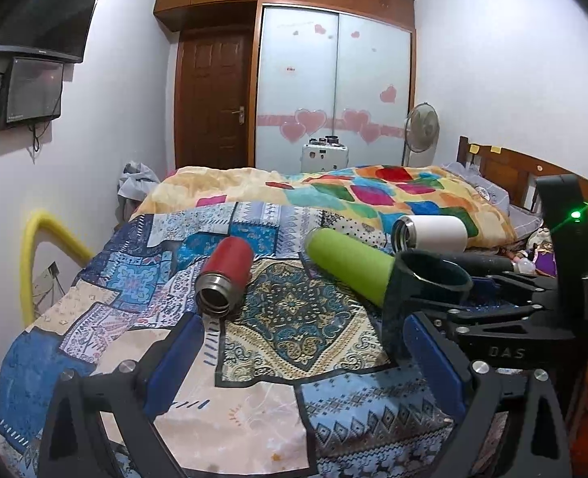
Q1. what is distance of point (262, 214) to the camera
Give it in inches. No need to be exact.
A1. Around 24 inches.

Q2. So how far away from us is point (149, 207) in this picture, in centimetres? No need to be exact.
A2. 67 centimetres or so.

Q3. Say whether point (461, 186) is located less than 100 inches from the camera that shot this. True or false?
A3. true

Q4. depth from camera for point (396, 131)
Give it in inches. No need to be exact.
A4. It's roughly 84 inches from the lens.

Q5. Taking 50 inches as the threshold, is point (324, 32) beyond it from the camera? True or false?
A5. true

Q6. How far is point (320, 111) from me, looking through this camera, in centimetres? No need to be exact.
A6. Point (320, 111) sits about 202 centimetres away.

